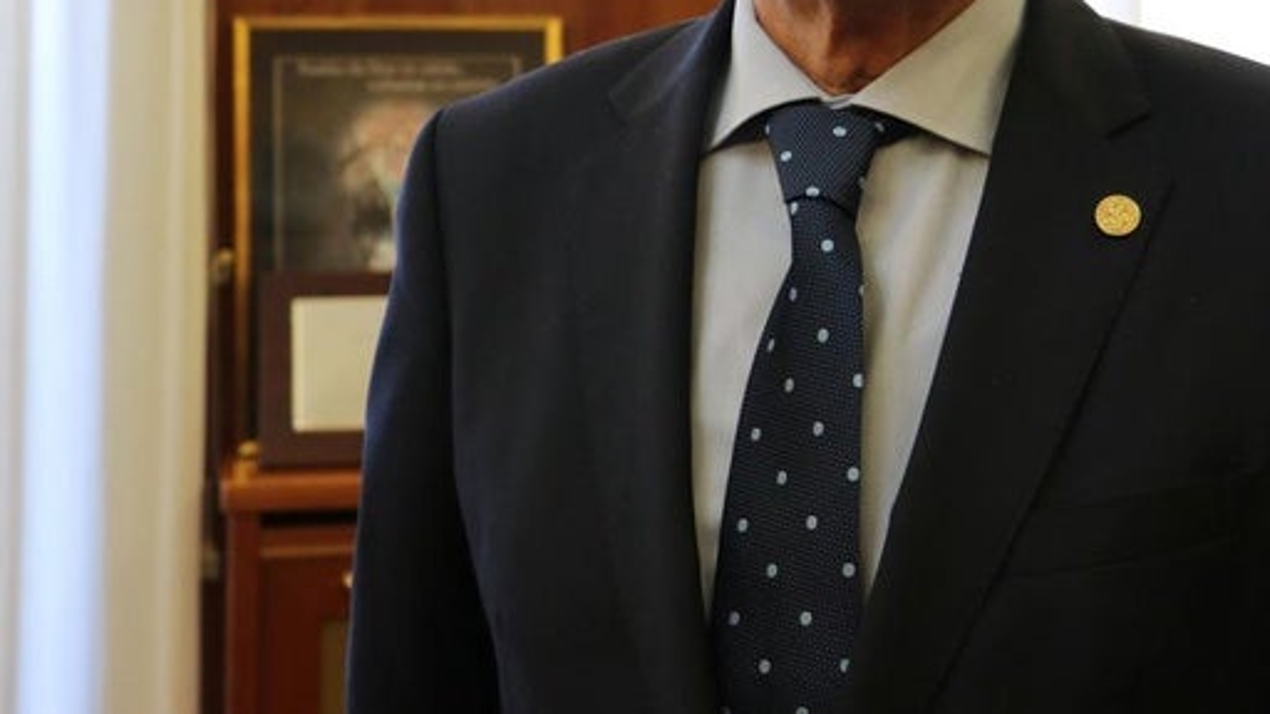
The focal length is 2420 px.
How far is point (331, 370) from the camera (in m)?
3.46
